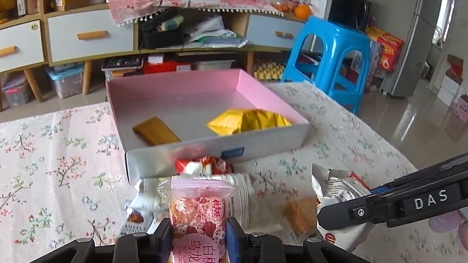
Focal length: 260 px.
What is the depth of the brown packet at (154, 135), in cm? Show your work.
True size ≈ 3.7 cm
Edges: (146, 143), (166, 124)
Apparent size = sqrt((166 - 146)^2 + (143 - 124)^2) = 28 px
Depth = focal length * true size / apparent size = 260 * 3.7 / 28 = 34.4 cm
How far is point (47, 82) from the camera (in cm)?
101.2
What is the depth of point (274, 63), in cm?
147.7
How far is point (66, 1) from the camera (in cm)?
74.7
